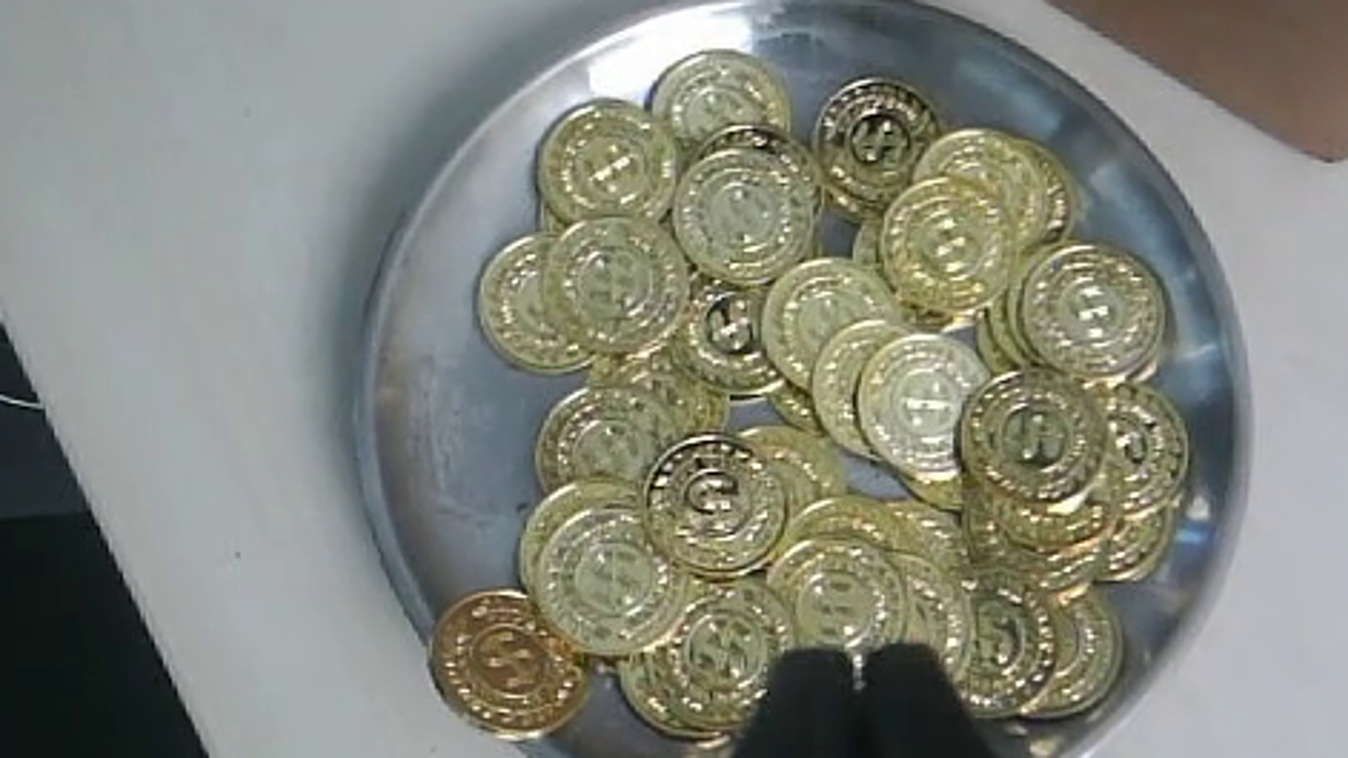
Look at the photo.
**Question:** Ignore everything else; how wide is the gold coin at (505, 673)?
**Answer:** 2.3cm

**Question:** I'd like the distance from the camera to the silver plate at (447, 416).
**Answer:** 32.1cm

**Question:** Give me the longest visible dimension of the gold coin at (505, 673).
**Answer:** 3.4cm

